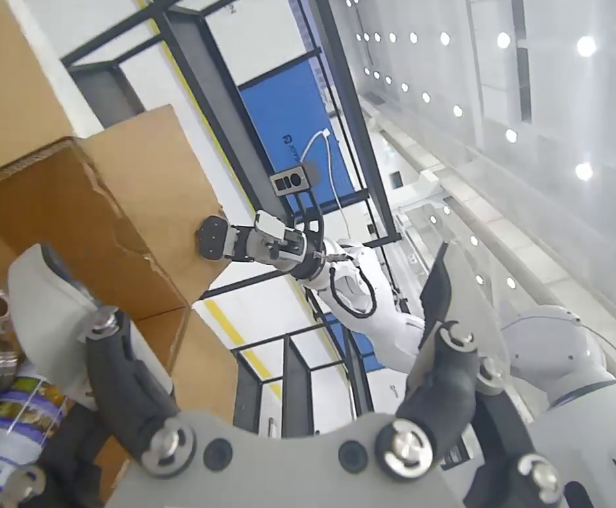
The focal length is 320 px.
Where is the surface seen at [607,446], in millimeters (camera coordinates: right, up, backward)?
(306, -197, -325)

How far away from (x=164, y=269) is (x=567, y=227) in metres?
5.81

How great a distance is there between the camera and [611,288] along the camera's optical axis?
4399mm

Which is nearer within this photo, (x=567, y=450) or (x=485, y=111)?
(x=567, y=450)

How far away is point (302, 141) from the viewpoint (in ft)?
9.59

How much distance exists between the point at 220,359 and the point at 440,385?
1.279ft

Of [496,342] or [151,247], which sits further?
[151,247]

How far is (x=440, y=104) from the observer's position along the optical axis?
5.48m

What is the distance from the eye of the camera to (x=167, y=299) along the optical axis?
1.241 feet

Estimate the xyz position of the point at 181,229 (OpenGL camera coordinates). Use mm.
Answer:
(-166, 32, -404)

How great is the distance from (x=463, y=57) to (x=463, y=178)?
6.432ft

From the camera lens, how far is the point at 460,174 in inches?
222.79

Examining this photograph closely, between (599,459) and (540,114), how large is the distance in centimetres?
520.6

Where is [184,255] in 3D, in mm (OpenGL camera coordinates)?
(-161, -3, -405)

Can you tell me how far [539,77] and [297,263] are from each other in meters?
5.12

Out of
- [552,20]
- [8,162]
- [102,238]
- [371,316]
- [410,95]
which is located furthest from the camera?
[410,95]

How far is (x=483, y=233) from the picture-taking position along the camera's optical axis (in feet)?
17.50

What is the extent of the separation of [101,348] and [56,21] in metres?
2.06

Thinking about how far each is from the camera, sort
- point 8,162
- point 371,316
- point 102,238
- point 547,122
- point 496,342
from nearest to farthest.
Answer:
1. point 496,342
2. point 8,162
3. point 102,238
4. point 371,316
5. point 547,122

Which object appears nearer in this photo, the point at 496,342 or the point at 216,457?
the point at 216,457

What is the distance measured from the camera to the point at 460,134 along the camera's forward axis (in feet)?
17.99

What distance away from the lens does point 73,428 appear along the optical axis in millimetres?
77

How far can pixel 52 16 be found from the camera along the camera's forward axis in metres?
1.29
